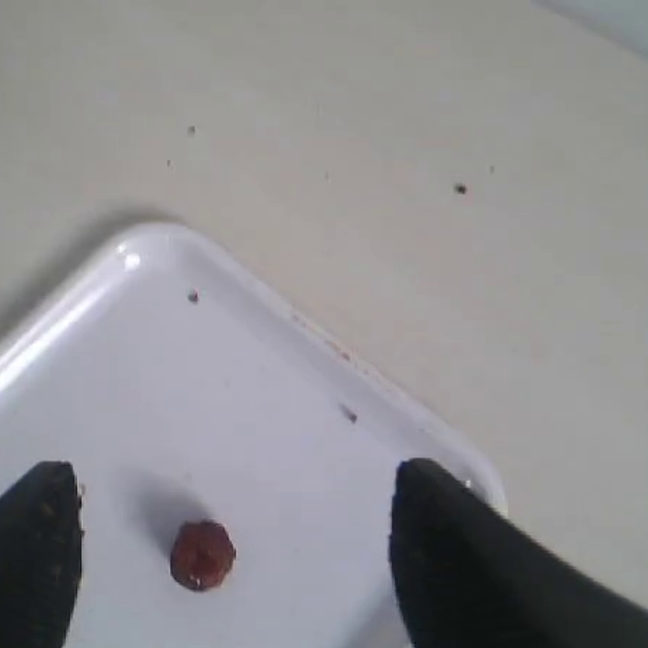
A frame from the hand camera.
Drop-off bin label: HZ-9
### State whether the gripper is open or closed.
The gripper is open.

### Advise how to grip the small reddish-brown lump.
Gently, with a light squeeze

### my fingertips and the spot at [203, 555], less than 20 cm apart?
yes

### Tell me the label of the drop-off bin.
The drop-off bin is labelled HZ-9.

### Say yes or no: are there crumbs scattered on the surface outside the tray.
Yes, a few dark crumbs

